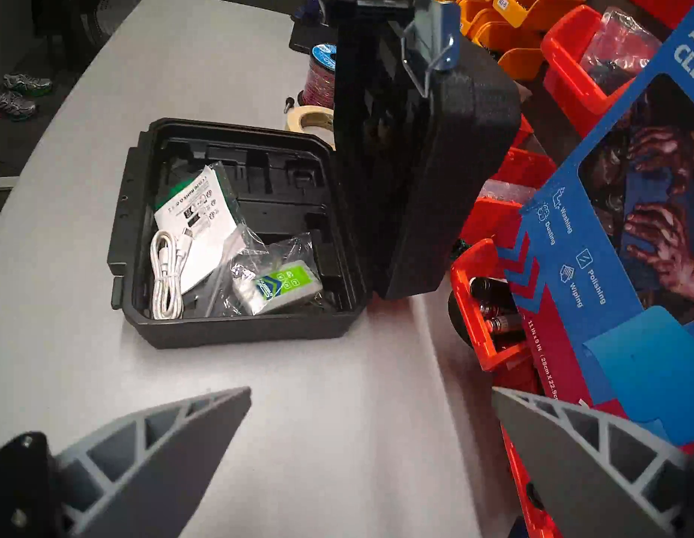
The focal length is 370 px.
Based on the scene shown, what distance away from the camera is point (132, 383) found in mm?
293

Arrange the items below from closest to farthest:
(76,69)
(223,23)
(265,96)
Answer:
(265,96)
(223,23)
(76,69)

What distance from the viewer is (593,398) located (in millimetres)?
182

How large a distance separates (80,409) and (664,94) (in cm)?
43.7

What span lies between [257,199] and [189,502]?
361 millimetres

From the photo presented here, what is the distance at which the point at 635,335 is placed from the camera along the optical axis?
160 millimetres

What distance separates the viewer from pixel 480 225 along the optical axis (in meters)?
0.359

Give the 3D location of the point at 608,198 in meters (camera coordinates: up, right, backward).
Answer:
(0.040, 0.141, -0.180)

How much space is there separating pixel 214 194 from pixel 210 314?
118 millimetres

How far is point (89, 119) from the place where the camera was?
1.496 feet

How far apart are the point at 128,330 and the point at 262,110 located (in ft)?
1.297

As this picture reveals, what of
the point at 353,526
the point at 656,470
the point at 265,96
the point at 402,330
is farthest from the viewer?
the point at 265,96

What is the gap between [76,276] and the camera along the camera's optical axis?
331mm

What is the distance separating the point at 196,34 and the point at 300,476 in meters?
0.760

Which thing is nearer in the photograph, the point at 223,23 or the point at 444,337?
the point at 444,337

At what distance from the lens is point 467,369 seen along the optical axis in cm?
39.8

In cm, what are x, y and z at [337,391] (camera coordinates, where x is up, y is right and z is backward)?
(-11.7, -1.0, -34.1)

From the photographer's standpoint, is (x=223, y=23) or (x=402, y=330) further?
(x=223, y=23)

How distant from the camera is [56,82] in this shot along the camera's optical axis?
1.724 metres

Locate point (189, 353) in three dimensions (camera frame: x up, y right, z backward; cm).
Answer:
(-7.5, -14.3, -32.3)

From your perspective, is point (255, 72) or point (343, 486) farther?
point (255, 72)

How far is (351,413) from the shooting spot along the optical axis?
33.1 centimetres

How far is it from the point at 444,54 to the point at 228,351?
0.290 meters
